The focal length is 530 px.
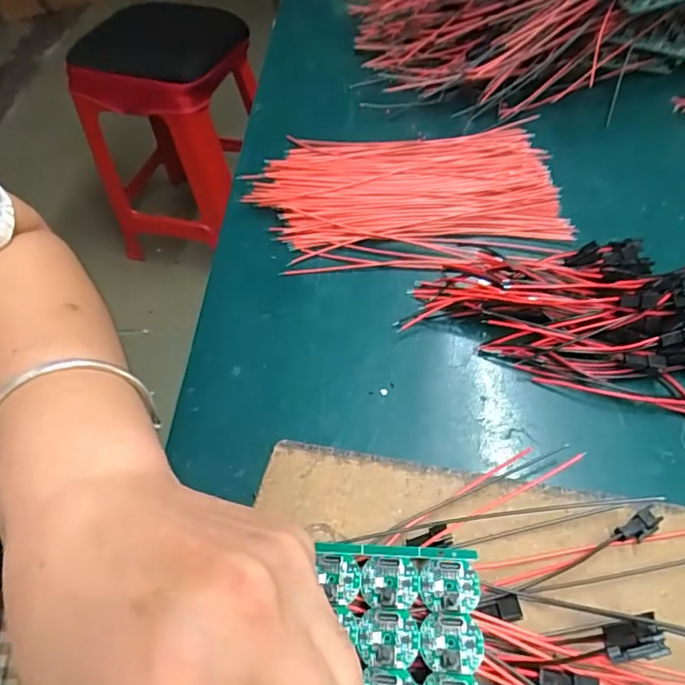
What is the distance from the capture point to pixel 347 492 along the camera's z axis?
0.24m

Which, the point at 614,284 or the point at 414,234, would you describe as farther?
the point at 414,234

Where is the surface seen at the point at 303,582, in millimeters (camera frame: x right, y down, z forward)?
(-10, 65, 144)

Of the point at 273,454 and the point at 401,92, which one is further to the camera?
the point at 401,92

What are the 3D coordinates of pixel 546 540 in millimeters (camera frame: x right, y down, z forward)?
(84, 82, 220)

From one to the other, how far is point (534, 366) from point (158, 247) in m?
1.38

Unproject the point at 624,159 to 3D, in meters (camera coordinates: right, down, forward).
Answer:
(0.199, -0.129, 0.378)

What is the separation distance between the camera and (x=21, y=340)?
8.91 inches

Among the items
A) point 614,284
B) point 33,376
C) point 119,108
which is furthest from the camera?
point 119,108

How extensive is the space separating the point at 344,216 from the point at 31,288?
183mm

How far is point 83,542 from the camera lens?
0.15 meters

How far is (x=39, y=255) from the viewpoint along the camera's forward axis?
275mm

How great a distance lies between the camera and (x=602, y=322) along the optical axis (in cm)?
26.8

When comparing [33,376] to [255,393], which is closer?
[33,376]

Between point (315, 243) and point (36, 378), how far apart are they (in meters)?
0.18

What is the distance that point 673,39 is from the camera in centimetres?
45.6

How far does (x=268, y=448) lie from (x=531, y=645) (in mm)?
134

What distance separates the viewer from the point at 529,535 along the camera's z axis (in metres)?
0.22

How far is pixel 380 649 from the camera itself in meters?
0.19

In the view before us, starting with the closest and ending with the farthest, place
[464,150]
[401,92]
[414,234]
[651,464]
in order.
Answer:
[651,464] < [414,234] < [464,150] < [401,92]

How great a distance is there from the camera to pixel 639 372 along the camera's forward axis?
0.876 feet

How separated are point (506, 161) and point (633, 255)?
0.12m

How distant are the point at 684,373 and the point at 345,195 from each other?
222 millimetres
